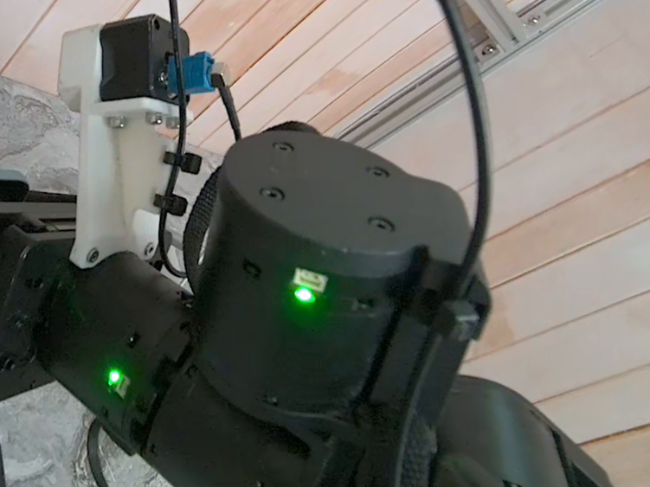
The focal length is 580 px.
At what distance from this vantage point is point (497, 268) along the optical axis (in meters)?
0.894

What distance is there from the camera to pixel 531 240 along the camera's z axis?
2.883ft

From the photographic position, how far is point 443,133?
0.929m

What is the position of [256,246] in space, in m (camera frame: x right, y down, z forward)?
(-0.017, 0.001, 0.145)

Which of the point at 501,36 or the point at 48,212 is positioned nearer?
the point at 48,212

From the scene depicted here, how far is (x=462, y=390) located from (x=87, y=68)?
17.3 cm

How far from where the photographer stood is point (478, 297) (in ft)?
0.523

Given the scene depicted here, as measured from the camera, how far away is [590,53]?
860 millimetres

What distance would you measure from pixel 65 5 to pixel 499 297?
2.169ft

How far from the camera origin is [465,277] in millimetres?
155

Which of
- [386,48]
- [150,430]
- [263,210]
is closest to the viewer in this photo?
[263,210]

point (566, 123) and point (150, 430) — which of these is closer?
point (150, 430)

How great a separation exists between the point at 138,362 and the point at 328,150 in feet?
0.303

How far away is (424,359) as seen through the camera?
0.164 metres

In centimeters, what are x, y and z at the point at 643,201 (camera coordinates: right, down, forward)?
(35.3, -5.5, 83.2)

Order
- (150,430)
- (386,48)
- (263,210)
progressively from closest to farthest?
1. (263,210)
2. (150,430)
3. (386,48)

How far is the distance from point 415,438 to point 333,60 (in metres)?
0.671

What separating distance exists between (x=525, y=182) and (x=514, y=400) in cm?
68.5

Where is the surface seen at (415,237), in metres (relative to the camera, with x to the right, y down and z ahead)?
(0.020, -0.002, 0.158)

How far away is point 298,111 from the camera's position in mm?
867

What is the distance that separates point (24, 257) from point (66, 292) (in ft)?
0.087

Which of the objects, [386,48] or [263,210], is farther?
[386,48]

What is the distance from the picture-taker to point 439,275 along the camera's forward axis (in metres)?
0.155
